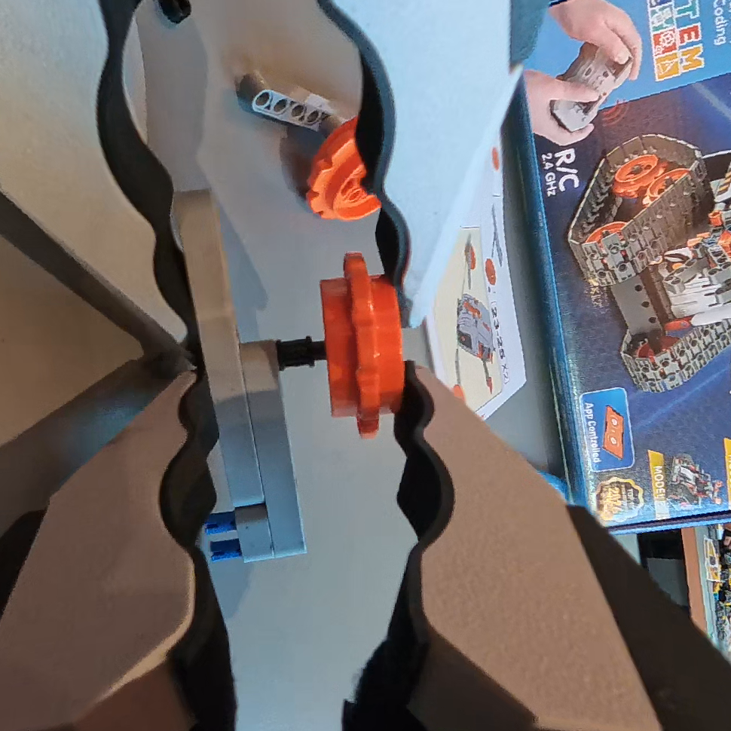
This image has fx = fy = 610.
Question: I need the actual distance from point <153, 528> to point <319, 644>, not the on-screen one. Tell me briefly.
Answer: Point <153, 528> and point <319, 644> are 4.8 inches apart.

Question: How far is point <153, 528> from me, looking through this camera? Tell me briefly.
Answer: Point <153, 528> is at a depth of 3.3 inches.

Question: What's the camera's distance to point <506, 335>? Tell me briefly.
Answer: Relative to the camera, point <506, 335> sits at a depth of 14.3 inches.

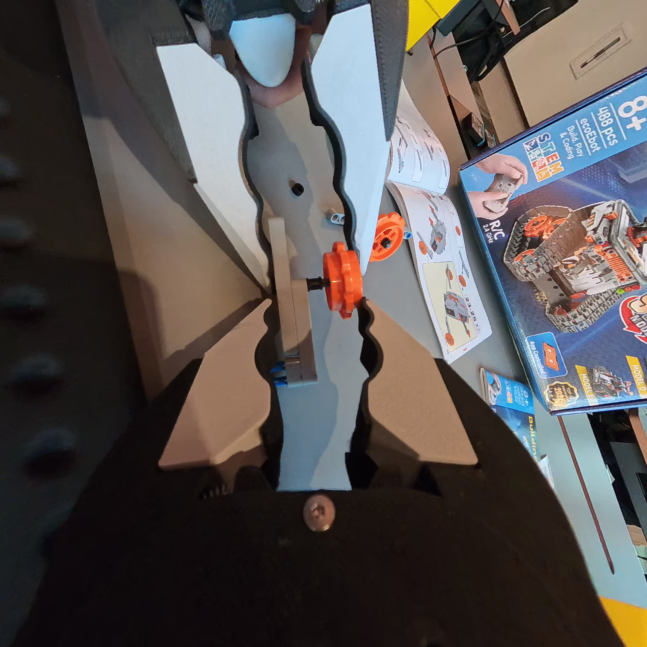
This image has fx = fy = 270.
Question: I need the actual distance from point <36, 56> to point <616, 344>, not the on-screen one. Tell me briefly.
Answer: Point <36, 56> and point <616, 344> are 18.6 inches apart.

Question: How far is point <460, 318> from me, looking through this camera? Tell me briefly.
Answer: Point <460, 318> is at a depth of 11.4 inches.

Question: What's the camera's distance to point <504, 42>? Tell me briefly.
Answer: Relative to the camera, point <504, 42> sits at a depth of 77.7 inches.

